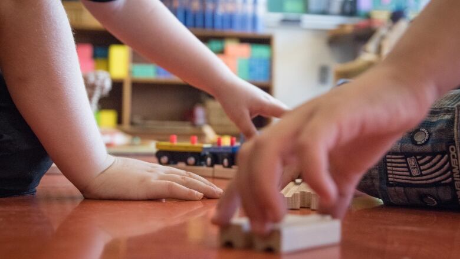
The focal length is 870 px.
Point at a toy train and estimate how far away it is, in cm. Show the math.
Location: (197, 152)
Endpoints: (157, 151), (236, 153)
Size in the image = √((236 − 157)² + (153 − 151)²) = 79 px
True size ≈ 15.5 cm
Depth = focal length × true size ÷ size in the image = 870 × 15.5 ÷ 79 = 170.7 cm
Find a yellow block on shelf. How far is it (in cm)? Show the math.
Location: (118, 61)
Endpoints: (118, 44), (118, 78)
Size in the image = 78 − 44 = 34 px
True size ≈ 12.6 cm
Depth = focal length × true size ÷ size in the image = 870 × 12.6 ÷ 34 = 322.4 cm
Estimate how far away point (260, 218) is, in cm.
116.4
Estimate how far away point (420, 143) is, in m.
1.390
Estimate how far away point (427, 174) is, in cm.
138.8
